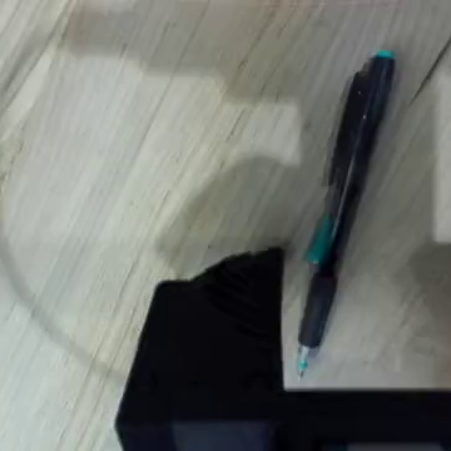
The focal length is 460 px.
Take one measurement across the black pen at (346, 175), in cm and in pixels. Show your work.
Actual span: about 14.0 cm
Endpoints: (296, 361), (380, 51)
Span in pixels = sqrt((380 - 296)^2 + (361 - 51)^2) = 321 px
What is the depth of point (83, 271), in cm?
20.3
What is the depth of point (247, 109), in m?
0.187
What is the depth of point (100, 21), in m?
0.178
